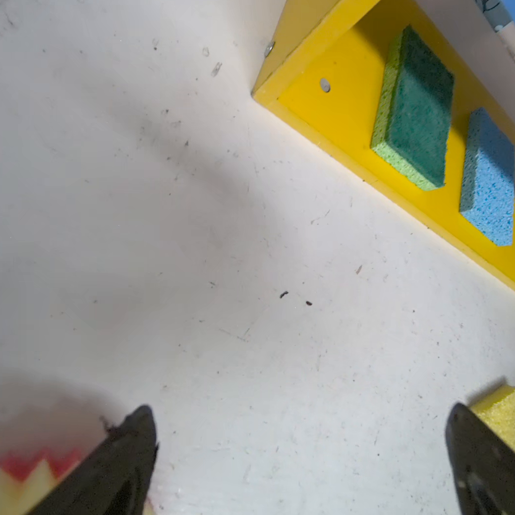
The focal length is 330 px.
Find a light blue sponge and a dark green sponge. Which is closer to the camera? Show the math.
Light blue sponge: at (486, 203), depth ~ 32.1 cm
Dark green sponge: at (414, 112), depth ~ 26.3 cm
Compare the depths: 26.3 < 32.1
Closer to the camera: dark green sponge
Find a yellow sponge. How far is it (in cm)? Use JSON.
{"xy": [499, 410], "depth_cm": 29.8}
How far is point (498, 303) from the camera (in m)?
0.358
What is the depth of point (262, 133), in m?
0.215
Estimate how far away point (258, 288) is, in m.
0.197
